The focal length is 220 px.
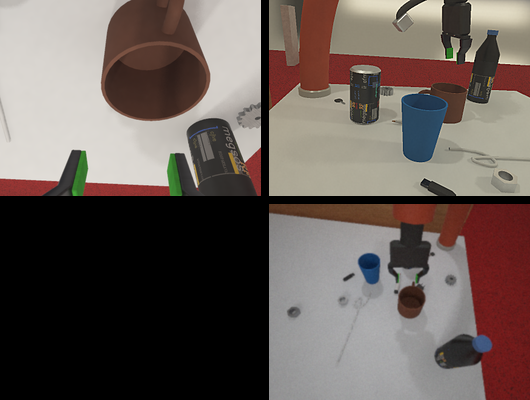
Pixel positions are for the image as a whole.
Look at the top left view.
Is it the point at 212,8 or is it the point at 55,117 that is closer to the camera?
the point at 212,8

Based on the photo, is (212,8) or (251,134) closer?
(212,8)

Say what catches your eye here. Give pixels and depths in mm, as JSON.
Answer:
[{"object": "gear", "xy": [257, 115], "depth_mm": 324}, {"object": "mug", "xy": [153, 68], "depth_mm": 262}, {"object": "bottle", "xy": [220, 165], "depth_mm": 288}]

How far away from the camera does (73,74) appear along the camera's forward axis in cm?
27.3

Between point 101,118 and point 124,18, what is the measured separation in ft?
0.593

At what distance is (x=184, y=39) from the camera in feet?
0.529

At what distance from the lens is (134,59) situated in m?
0.253

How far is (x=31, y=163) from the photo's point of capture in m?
0.441

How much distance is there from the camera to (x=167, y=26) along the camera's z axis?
0.506 feet

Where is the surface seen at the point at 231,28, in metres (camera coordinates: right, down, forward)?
(0.104, -0.071, 0.230)

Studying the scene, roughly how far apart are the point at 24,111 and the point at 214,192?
0.279 metres

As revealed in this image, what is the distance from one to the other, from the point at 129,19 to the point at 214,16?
0.307 ft

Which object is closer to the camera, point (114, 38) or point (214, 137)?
point (114, 38)

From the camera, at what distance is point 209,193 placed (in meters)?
0.278

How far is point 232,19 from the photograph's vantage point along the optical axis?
0.731 feet

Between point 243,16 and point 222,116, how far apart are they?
0.160m

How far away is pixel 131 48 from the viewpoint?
6.12 inches

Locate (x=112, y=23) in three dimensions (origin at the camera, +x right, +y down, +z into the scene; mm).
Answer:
(-17, -70, 207)
